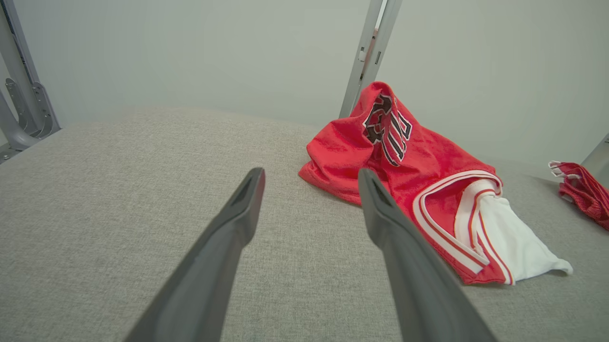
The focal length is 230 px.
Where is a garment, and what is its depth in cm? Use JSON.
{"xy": [418, 180], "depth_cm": 28.9}
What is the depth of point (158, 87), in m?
0.710
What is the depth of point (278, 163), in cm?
32.0
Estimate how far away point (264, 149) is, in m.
0.344
